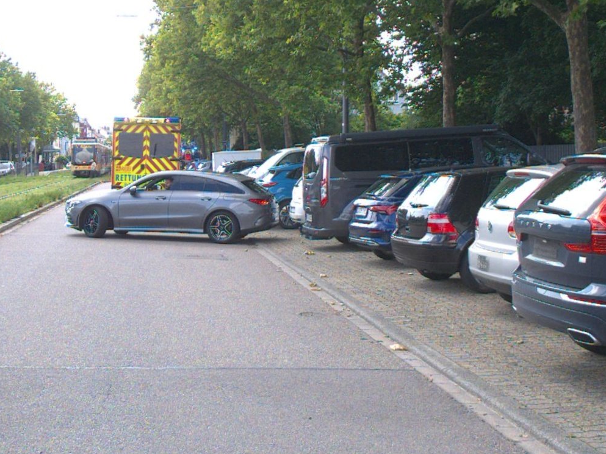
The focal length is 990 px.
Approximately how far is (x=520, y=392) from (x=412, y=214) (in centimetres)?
570

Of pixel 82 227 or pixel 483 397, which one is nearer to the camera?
pixel 483 397

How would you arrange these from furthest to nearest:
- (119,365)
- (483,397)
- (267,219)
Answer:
(267,219) → (119,365) → (483,397)

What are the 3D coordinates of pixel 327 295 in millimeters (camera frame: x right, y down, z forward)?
(292, 805, 12276)

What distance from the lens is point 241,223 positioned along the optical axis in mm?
20271

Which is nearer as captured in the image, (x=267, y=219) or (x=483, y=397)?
(x=483, y=397)

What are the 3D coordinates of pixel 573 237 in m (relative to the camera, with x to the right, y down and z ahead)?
(1.85, 0.06, 6.95)

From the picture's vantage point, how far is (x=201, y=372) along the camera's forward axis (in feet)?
24.3

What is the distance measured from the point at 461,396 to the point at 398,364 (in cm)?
96

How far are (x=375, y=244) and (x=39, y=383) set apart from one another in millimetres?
8873

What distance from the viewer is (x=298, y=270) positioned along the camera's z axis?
15.1 meters

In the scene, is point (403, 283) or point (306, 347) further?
point (403, 283)

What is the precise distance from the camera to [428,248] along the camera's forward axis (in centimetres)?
1203

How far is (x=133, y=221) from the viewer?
20.6 meters

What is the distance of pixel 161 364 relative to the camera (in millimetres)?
7646

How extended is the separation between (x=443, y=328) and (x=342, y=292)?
114 inches

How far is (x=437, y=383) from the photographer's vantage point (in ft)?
23.9

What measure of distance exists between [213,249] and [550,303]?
471 inches

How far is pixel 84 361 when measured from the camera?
7685 mm

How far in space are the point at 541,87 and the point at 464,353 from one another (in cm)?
2181

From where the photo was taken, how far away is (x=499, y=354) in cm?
832

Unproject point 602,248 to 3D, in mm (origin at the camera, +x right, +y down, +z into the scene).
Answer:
(1979, 129, 6739)

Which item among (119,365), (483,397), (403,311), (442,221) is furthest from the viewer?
(442,221)
